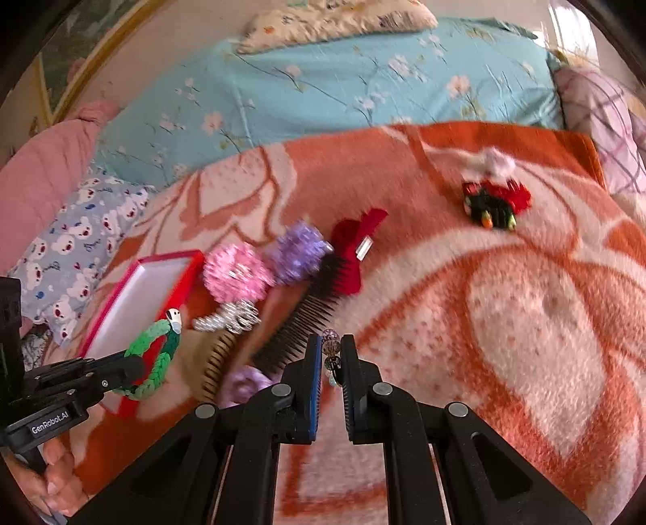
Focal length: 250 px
Query: Estimate how far from the lens the spot at pixel (464, 336) is. In inches, please. No need to be exact. Answer in JSON.
Result: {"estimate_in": 7}
Query: Estimate how far from the lens the spot at pixel (228, 207) is. In inches, please. No need to be exact. Answer in JSON.
Result: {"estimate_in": 18}
Query: Estimate how far from the lens the spot at pixel (155, 301) is. In inches, please. No need to be exact. Answer in JSON.
Result: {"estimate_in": 13}
Query: Estimate how far from the lens the spot at pixel (290, 219) is. In inches, please. No need to be exact. Answer in JSON.
Result: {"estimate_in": 16}
Query: Estimate how far from the lens the spot at pixel (435, 148) is. In inches, please. No need to be exact. Answer in JSON.
Result: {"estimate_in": 16}
Query: Estimate how far from the lens the spot at pixel (260, 133) is. In inches, please. No need to be exact. Answer in JSON.
Result: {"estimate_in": 19}
